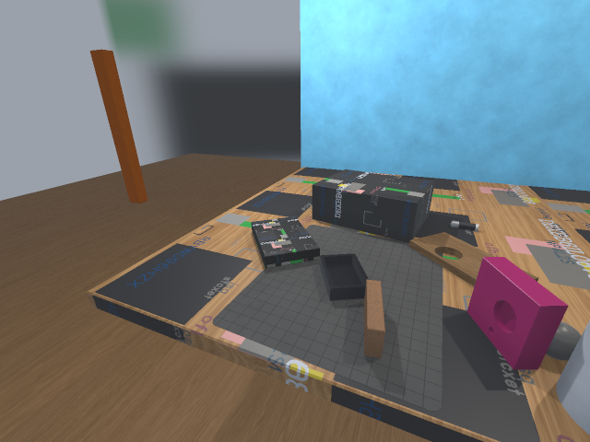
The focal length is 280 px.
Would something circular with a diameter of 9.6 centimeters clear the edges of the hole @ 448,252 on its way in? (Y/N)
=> N
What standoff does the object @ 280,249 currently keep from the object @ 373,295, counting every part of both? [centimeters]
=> 12.7 centimeters
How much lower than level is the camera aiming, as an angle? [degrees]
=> 24 deg
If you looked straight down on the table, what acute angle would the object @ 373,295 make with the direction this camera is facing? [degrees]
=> 13 deg
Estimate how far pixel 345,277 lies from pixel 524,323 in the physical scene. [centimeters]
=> 21.7 centimeters
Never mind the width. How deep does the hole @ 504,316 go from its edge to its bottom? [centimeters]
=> 0.8 centimeters
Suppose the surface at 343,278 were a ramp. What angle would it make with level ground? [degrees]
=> 0 deg
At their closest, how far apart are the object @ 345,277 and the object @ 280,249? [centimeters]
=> 1.9 centimeters
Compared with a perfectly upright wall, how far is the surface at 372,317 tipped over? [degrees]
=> 89 deg
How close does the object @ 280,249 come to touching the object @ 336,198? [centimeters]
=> 5.3 centimeters
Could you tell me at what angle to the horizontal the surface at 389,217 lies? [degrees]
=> 90 deg
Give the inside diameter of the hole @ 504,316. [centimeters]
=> 3.4 centimeters
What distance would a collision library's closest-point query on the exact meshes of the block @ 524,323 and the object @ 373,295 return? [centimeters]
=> 11.4 centimeters
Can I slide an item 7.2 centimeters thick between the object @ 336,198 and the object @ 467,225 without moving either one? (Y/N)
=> N
